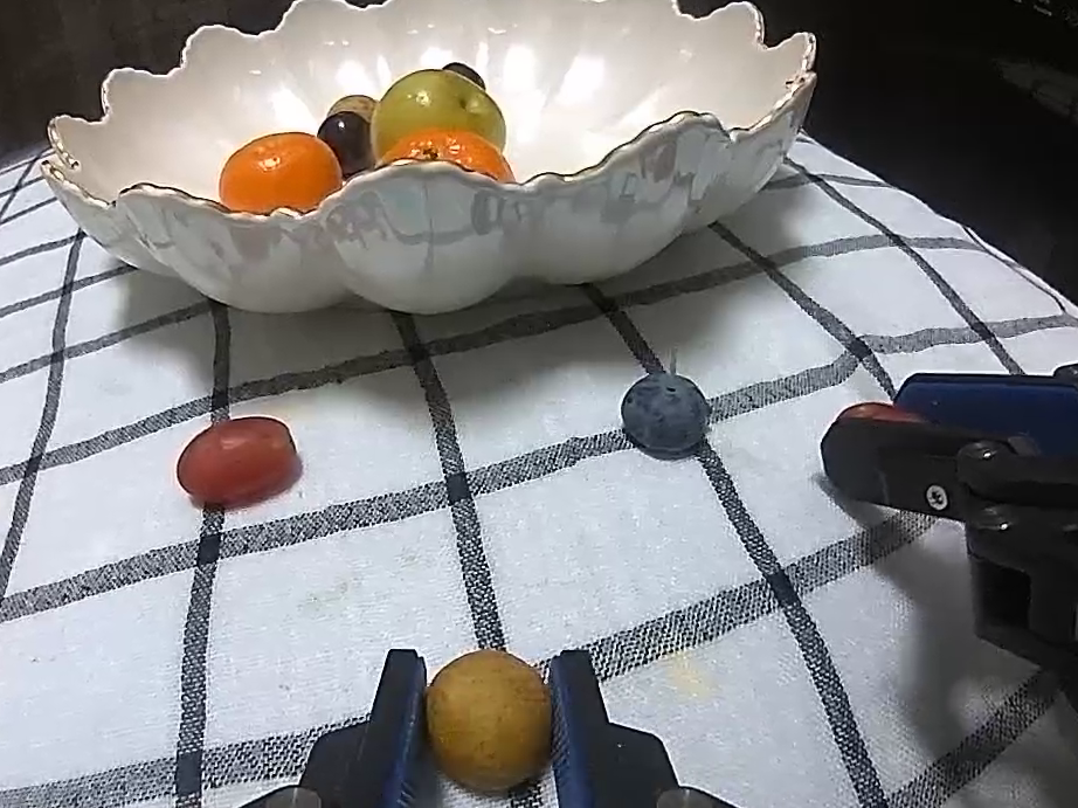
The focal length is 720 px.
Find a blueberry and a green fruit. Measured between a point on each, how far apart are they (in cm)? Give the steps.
Blueberry: pixel (667, 409), depth ≈ 16.3 cm
Green fruit: pixel (433, 98), depth ≈ 21.9 cm
Offset across the image ≈ 12.9 cm
Depth offset = 21.9 − 16.3 = 5.6 cm
Total distance = √(offset across the image² + depth offset²) = √(12.9² + 5.6²) = 14.1 cm
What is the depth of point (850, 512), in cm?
15.1
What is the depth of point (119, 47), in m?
0.53
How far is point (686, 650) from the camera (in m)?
0.13
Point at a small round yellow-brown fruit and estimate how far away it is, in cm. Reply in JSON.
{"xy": [484, 705], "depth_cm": 10.7}
